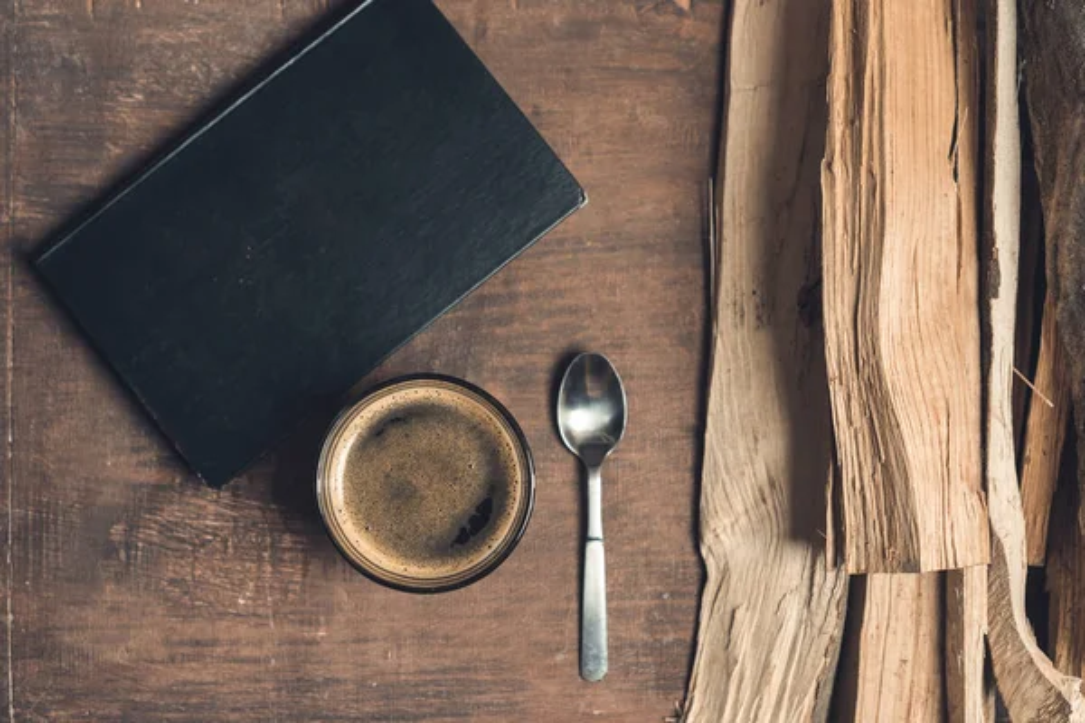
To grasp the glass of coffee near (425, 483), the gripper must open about 3.4 in.
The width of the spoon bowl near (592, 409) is 1.1 in.
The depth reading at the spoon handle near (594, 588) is 24.2 in.
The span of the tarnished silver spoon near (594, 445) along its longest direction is 5.3 in.
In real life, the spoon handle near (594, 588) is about 3.4 in long.
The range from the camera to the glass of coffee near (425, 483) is 23.5 in.
